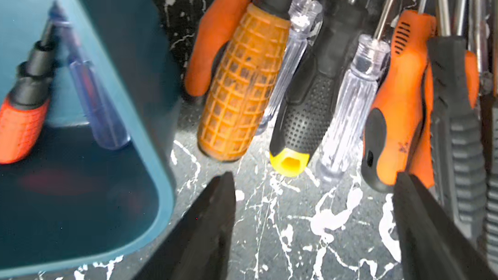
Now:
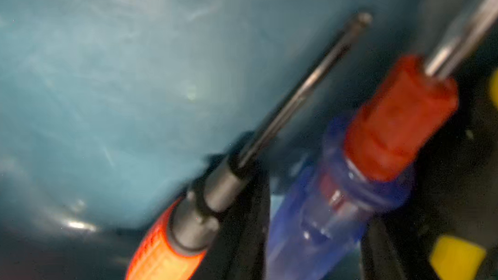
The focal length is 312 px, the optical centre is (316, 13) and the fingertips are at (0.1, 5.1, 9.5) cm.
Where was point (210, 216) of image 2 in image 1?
[34, 80]
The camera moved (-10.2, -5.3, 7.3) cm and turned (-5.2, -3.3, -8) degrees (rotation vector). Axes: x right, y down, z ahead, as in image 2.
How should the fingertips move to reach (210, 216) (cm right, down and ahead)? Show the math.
Same point in image 1: (34, 80)
Lens distortion: small
Without the rotation = (34, 80) rotated by (5.2, 3.3, 8) degrees = (63, 12)
Parallax in y = 12 − 216 = -204 px
Pixels from centre = 12 − 13 = -1 px
Depth = (focal length × move down − pixels from centre × move ahead) / parallax = (312 × (-5.3) − (-1) × 7.3) / (-204) = (-1653.6 − (-7.3)) / (-204) = -1646.3 / (-204) = 8.1 cm
Right of the camera ≈ -2.7 cm
Down from the camera ≈ 4.9 cm
From the fingertips = (right, down, depth) − fingertips = (-2.7, 4.9, 8.1) − (0.1, 5.1, 9.5) = (-2.8, -0.2, -1.4) cm
Would closing now pinch that exact spot? maybe
